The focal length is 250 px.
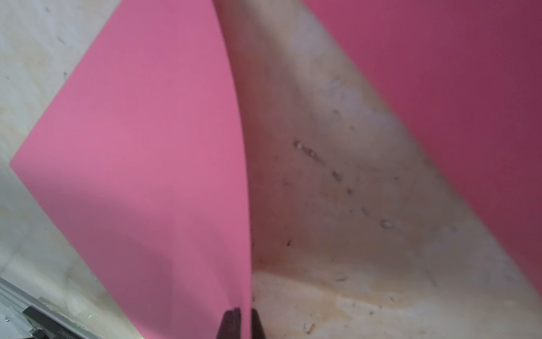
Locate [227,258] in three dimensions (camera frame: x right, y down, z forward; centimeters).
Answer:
(-1.9, 3.4, 10.3)

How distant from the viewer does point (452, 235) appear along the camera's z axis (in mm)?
69

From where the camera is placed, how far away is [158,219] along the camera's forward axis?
108 millimetres

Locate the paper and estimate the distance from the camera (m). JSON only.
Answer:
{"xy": [151, 164], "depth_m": 0.093}

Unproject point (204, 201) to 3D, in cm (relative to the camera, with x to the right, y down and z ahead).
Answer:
(-2.5, 1.1, 9.3)

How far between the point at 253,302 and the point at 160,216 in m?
0.056

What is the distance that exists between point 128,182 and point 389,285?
105 millimetres

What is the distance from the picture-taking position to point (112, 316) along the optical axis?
0.205 m

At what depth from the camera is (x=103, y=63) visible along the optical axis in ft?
0.266

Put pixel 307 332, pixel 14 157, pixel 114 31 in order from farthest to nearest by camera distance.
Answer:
pixel 14 157 > pixel 307 332 > pixel 114 31

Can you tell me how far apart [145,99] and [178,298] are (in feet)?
0.345

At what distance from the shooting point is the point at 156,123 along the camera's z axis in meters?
0.084

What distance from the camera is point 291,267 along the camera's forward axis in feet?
0.315

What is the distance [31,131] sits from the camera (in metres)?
0.118

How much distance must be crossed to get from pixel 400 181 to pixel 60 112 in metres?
0.132

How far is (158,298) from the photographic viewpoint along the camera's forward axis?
14.8 cm

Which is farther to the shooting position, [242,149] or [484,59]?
[242,149]

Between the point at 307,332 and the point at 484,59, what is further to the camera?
the point at 307,332
